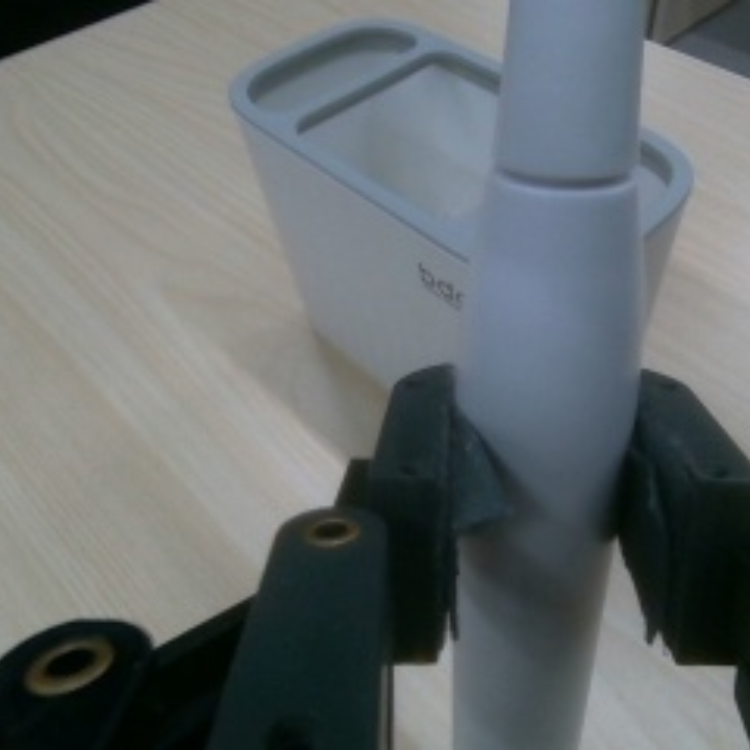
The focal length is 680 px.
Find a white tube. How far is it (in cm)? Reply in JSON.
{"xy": [551, 335], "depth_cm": 8.1}
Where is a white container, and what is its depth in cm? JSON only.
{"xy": [364, 107], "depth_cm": 22.8}
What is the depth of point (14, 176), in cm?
37.5
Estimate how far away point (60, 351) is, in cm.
30.1
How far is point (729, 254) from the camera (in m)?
0.33
